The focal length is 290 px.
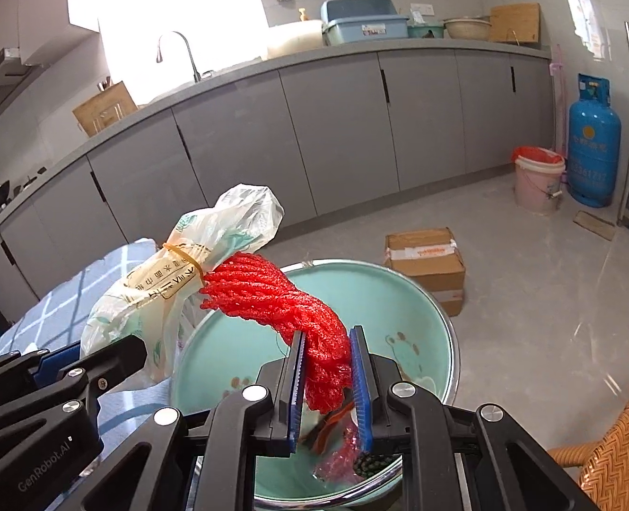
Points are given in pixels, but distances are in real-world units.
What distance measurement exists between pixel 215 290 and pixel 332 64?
1.103m

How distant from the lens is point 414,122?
1136 mm

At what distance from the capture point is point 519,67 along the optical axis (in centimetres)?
103.7

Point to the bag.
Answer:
(177, 281)

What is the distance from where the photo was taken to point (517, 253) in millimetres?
894

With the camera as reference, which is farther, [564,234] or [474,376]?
[564,234]

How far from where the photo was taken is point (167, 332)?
0.451 feet

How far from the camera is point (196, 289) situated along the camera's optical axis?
153 millimetres

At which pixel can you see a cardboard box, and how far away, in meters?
[425,257], 0.754 meters

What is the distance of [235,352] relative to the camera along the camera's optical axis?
10.66 inches

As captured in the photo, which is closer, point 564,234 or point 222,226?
point 222,226

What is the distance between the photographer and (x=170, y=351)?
0.143m

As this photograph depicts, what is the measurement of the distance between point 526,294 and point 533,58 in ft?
4.609

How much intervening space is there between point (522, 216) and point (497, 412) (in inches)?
53.06

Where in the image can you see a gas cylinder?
[593,143]

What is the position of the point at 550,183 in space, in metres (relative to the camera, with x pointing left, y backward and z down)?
(-1.001, -0.919, -0.320)

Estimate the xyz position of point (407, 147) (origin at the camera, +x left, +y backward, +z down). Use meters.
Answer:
(-0.410, -1.195, -0.486)

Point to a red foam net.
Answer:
(281,304)

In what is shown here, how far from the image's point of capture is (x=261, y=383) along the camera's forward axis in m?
0.083

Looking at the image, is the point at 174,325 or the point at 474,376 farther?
the point at 474,376

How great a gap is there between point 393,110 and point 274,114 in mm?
495
